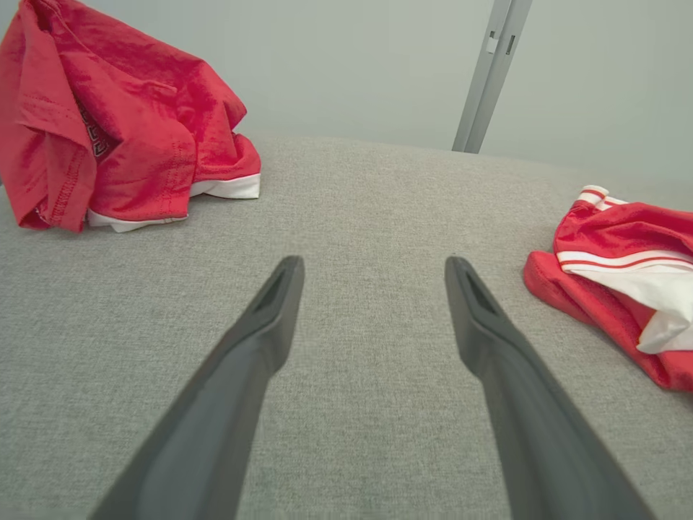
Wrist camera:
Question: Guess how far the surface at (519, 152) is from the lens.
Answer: Approximately 31.9in

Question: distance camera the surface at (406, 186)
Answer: Approximately 13.6in

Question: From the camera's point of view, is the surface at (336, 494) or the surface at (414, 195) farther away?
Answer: The surface at (414, 195)

